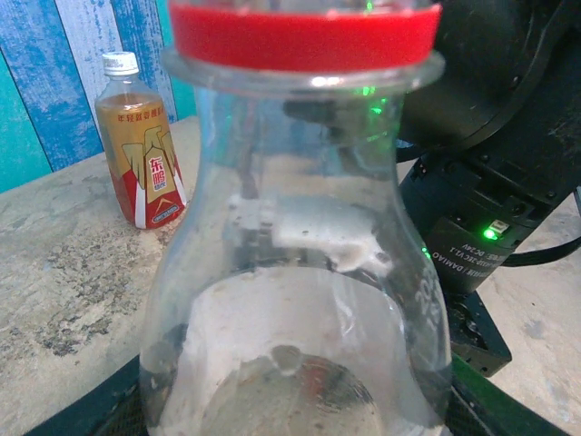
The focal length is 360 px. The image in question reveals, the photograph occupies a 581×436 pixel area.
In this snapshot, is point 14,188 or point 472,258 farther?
point 14,188

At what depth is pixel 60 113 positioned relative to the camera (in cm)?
55.1

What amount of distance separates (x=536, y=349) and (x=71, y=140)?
0.67 metres

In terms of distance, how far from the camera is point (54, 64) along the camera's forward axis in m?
0.53

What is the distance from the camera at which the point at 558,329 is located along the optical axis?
286mm

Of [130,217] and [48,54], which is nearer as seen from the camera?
[130,217]

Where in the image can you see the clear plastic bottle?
(300, 272)

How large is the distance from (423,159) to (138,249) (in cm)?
32.0

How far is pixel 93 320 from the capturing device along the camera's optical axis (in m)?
0.30

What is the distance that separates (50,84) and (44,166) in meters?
0.12

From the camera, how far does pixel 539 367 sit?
0.845ft

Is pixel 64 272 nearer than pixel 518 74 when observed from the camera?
No

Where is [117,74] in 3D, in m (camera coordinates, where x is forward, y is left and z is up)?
(0.336, 0.167, 0.137)

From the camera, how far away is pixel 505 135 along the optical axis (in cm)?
12.4

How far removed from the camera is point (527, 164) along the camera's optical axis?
125 millimetres

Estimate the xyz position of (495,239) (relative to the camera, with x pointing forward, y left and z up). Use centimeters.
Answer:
(14.0, -8.1, -0.8)

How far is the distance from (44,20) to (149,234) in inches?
14.74

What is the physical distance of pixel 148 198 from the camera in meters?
0.39
